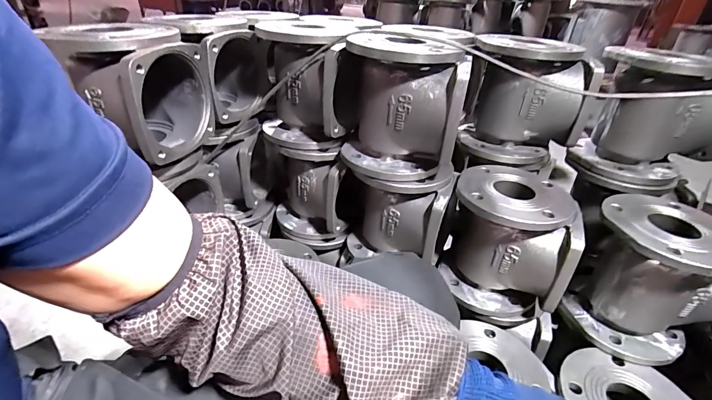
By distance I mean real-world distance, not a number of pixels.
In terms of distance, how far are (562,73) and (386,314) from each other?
548 mm

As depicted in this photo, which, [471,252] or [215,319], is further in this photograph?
[471,252]

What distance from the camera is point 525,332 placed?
65.0 cm

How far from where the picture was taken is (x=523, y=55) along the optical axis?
55.7cm

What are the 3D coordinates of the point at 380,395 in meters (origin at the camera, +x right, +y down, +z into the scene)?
(0.015, 0.120, 0.227)

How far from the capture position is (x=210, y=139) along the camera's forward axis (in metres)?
0.697

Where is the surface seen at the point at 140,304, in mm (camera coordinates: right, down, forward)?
(-126, 61, 216)

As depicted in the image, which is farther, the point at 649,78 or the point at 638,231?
the point at 649,78

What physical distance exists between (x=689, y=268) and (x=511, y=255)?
8.21 inches

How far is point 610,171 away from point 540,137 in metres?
0.128

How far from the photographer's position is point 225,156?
75.5 cm

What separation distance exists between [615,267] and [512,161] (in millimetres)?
228

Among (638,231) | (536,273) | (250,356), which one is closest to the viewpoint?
(250,356)

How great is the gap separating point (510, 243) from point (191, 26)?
61.6 cm

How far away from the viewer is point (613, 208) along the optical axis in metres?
0.554

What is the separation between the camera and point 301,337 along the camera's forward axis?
24.2 cm

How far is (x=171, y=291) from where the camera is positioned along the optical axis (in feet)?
0.719

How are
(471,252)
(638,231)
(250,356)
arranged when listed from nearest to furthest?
(250,356) < (638,231) < (471,252)

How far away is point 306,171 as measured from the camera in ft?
2.314

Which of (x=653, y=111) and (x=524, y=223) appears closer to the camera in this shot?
(x=524, y=223)

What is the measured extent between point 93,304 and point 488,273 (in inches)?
21.80

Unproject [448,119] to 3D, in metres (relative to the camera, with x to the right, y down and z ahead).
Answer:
(0.133, -0.116, 0.531)

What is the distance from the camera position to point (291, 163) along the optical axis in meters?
0.867
